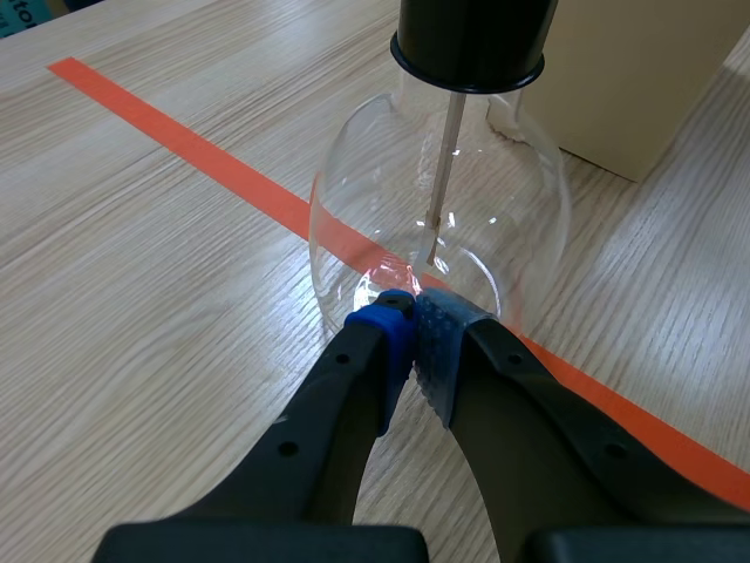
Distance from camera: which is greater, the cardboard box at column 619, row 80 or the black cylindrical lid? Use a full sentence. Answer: Between the cardboard box at column 619, row 80 and the black cylindrical lid, the object deeper in the scene is the cardboard box.
